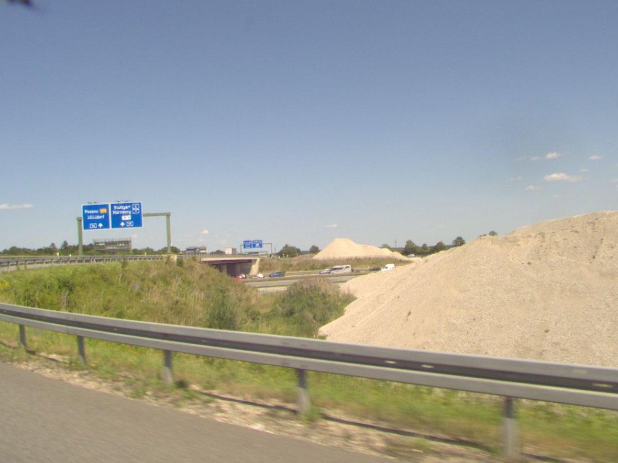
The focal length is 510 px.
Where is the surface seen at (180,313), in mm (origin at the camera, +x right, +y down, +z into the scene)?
(-11992, 7373, 47627)

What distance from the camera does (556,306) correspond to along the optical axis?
25953 millimetres

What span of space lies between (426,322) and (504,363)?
21.5 feet

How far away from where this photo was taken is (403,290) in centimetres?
3990

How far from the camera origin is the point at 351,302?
52088mm

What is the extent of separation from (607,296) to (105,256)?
53078 millimetres

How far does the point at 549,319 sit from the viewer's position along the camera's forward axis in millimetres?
25417

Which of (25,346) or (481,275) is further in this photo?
(481,275)

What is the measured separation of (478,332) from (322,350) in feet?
44.6

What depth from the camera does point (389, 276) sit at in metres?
55.0

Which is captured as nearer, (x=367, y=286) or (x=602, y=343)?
(x=602, y=343)

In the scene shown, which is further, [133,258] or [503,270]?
[133,258]

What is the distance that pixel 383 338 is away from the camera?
3178 centimetres

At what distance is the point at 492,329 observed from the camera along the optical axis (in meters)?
26.7

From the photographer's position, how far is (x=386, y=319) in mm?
34081

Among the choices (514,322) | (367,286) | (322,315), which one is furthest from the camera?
(367,286)

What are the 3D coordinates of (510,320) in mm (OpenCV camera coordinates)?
(10419, 4423, 26643)

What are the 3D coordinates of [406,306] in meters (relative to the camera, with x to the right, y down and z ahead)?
(6.37, 4.79, 33.78)

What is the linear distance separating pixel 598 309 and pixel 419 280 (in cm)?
1432

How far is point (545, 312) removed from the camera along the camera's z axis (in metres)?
26.0

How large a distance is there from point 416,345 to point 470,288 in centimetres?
503

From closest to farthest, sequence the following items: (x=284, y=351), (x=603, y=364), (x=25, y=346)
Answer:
(x=25, y=346), (x=603, y=364), (x=284, y=351)

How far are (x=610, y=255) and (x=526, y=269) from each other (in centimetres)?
423
